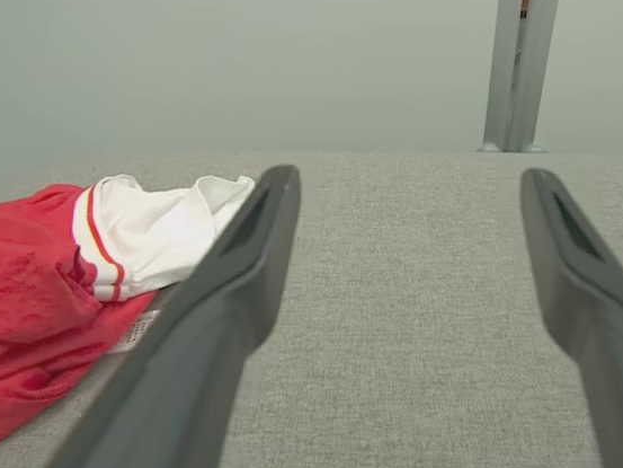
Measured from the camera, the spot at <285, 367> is 28.5 centimeters away.
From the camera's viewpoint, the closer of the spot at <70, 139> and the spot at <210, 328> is the spot at <210, 328>.
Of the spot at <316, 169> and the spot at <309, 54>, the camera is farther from the spot at <309, 54>.
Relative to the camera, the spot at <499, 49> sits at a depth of 70.6 centimeters.
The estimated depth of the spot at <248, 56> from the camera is 74.4 centimeters.
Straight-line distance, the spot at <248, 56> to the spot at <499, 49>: 34.6 centimeters.
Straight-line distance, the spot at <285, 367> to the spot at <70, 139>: 68.1 centimeters.
